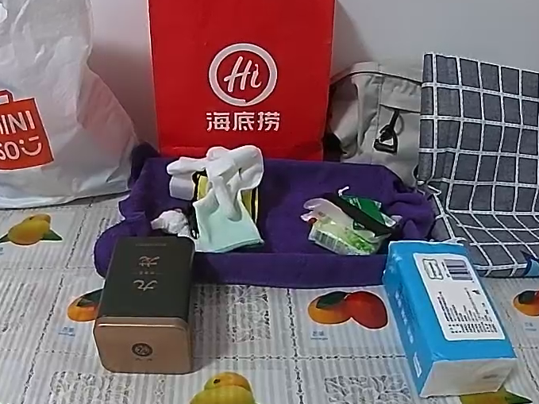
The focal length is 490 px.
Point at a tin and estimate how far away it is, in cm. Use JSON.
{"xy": [144, 304], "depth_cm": 40.6}
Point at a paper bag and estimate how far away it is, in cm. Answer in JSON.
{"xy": [242, 66], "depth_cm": 57.2}
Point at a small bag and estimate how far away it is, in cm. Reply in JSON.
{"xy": [373, 113], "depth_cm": 63.7}
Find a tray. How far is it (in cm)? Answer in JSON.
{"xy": [286, 264], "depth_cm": 50.1}
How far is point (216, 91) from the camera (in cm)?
59.5
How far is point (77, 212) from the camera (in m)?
0.612
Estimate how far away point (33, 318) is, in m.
0.473
